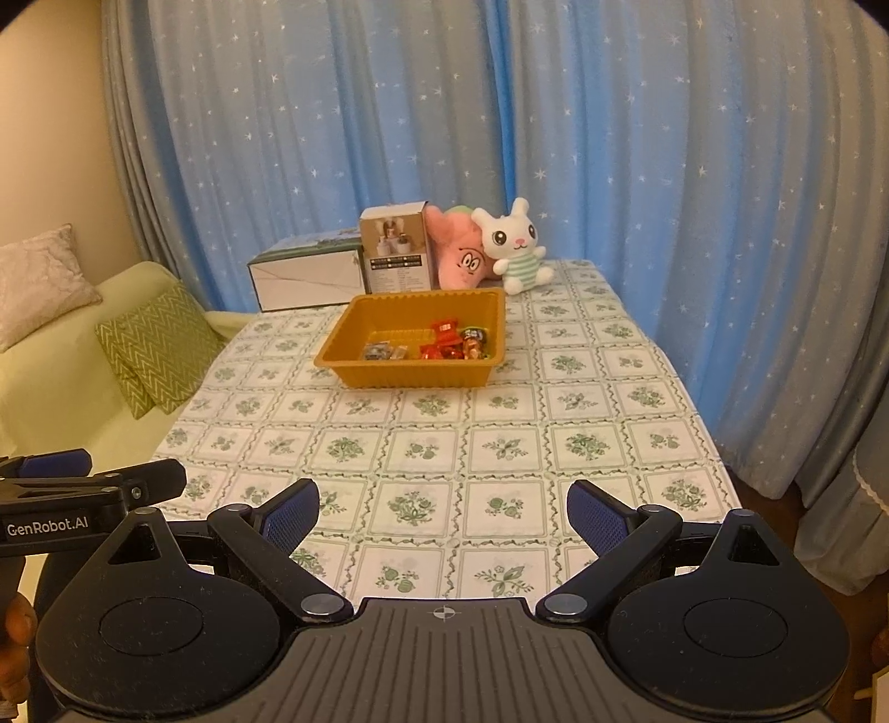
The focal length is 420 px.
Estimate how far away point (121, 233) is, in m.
1.336
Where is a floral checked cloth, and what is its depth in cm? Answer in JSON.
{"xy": [443, 488], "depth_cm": 46.1}
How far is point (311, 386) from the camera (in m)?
0.655
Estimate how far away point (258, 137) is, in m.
1.059
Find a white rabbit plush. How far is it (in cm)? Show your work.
Position in the image: (507, 237)
Edges: (502, 216), (529, 289)
Size in the image = √((529 - 502)² + (289 - 216)²) = 78 px
Real size ≈ 15.8 cm
Depth = focal length · real size / size in the image = 420 · 15.8 / 78 = 85.1 cm
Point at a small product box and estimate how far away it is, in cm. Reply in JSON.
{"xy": [313, 270], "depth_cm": 85.3}
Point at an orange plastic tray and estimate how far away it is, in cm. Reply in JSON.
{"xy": [403, 320], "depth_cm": 74.4}
